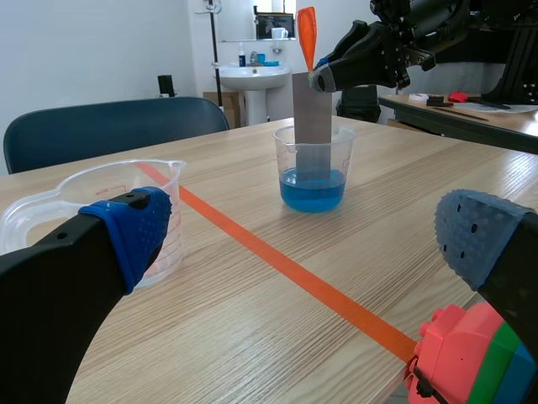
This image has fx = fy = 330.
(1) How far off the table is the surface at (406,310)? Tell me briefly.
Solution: It's 0.0 inches up.
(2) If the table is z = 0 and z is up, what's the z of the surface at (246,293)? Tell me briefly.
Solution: Its height is 0.0 inches.
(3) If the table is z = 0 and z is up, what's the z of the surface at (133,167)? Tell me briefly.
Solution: It's 3.3 inches up.
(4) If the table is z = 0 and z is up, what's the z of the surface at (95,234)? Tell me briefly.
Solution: It's 5.6 inches up.
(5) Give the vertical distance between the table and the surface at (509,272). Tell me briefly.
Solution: Its height is 5.3 inches.
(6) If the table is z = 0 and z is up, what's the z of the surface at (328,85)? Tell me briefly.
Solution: It's 5.6 inches up.
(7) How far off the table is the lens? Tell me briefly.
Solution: The camera is at 7.2 inches.
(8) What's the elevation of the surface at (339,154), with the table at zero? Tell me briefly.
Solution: Its height is 2.9 inches.
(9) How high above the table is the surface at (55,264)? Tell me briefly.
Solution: Its height is 5.7 inches.
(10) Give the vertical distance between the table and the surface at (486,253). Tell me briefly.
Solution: Its height is 5.4 inches.
